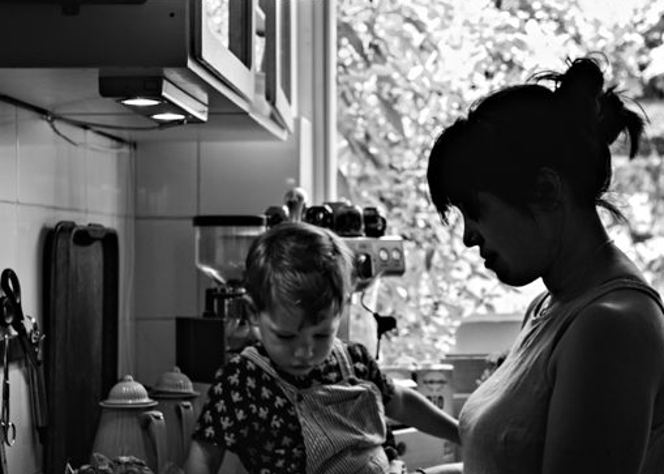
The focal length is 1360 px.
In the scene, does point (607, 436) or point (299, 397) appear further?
point (299, 397)

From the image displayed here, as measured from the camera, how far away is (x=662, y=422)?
4.54 ft

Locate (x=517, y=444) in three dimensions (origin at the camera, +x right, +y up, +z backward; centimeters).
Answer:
(19, -22, -142)

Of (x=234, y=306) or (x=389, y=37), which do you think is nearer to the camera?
(x=234, y=306)

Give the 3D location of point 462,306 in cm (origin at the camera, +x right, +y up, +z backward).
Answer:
(31, -17, -324)

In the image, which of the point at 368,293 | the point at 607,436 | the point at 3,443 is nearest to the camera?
the point at 607,436

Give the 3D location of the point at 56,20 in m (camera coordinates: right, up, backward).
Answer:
(-0.29, 0.23, -1.47)

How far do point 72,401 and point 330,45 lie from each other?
47.8 inches

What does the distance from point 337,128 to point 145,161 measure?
546mm

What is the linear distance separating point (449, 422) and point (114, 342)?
1.90ft

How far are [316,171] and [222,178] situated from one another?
1.17 feet

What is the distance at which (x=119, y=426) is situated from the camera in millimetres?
1915

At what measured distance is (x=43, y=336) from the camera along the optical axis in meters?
1.91

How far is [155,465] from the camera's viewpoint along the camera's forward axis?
6.39 ft

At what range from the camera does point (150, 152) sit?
2651 millimetres

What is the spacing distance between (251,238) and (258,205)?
5.8 inches

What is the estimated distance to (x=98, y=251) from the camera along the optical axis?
7.39ft

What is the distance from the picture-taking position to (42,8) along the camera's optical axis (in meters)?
1.48

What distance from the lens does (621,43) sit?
320 centimetres

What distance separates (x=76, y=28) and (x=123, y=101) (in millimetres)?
148

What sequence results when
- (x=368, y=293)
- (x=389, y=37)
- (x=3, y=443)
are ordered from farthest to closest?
1. (x=389, y=37)
2. (x=368, y=293)
3. (x=3, y=443)

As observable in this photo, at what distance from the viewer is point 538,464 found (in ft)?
4.60

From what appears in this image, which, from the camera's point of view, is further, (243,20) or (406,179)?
(406,179)
